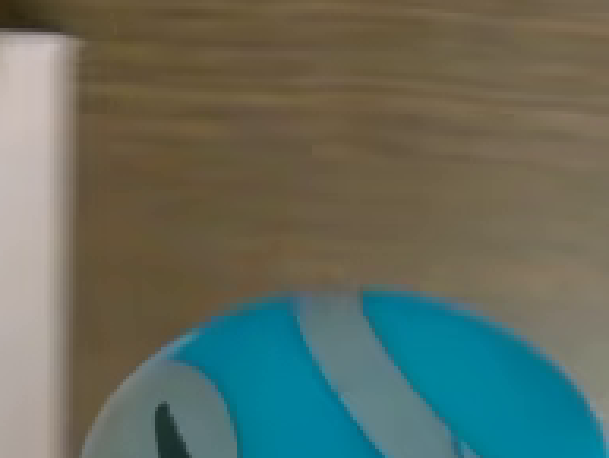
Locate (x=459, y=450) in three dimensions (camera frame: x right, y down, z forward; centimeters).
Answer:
(1.2, 1.7, 7.9)

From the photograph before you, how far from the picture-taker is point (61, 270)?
10.37 inches

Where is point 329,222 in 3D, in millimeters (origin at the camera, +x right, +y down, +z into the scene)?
(6, -1, 257)

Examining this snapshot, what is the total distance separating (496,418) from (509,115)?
17.8 cm

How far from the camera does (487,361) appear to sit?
0.083 meters

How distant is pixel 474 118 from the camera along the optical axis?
250 millimetres

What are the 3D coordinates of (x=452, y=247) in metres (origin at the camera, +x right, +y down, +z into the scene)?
(0.037, 0.005, 0.257)

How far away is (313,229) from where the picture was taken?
0.258 meters

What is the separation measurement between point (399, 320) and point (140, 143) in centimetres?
18.1

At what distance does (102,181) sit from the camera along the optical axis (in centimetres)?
25.9

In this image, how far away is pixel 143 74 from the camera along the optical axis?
0.830ft

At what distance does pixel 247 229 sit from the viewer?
0.849 feet

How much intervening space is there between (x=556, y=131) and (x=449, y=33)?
35 millimetres

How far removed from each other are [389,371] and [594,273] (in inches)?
7.35

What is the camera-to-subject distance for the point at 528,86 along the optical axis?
24.8cm

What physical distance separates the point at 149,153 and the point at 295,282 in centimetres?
4.9

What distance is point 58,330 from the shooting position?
0.874ft
